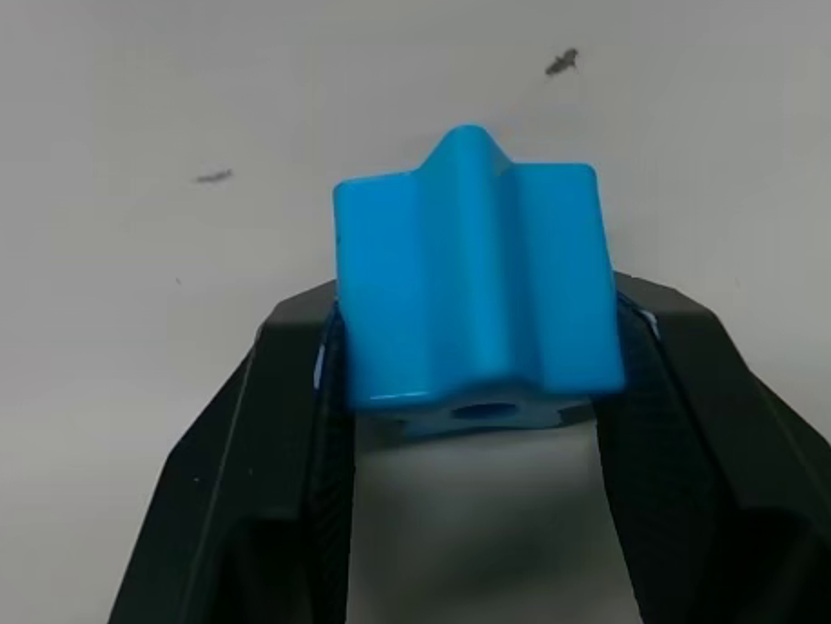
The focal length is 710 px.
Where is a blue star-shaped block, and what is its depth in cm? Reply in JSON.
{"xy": [476, 294], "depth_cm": 7.0}
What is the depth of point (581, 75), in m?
0.115
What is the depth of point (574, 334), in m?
0.076
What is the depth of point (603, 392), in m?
0.075
